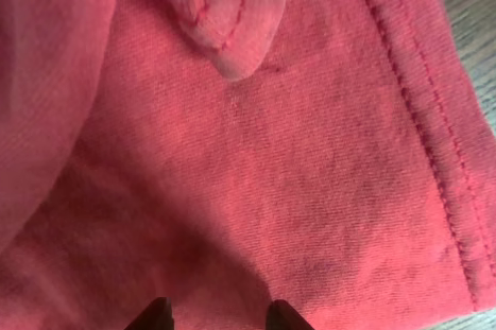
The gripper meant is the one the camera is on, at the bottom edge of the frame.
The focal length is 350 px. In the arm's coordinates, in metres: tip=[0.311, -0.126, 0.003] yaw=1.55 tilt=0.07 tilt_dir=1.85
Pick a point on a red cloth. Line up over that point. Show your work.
Red cloth: at (109, 179)
Spot straight below the gripper: (216, 297)
Gap right in the image ≈ -0.028 m
Gap up in the image ≈ 0.036 m
Image right, in the arm's axes = (cos(yaw), sin(yaw)) = (cos(1.55), sin(1.55)) = (0.021, 1.000)
Image up, in the arm's axes = (-sin(yaw), cos(yaw)) = (-1.000, 0.021)
Move = gap right × image right + gap up × image up = -0.028 × (0.021, 1.000) + 0.036 × (-1.000, 0.021) = (-0.037, -0.027) m
Goal = tip + move = (0.311, -0.126) + (-0.037, -0.027) = (0.274, -0.153) m
Length of the move = √((-0.037)² + (-0.027)²) = 0.046 m
Lined up to begin with (within 0.02 m)? 0.046 ≥ 0.02, so no
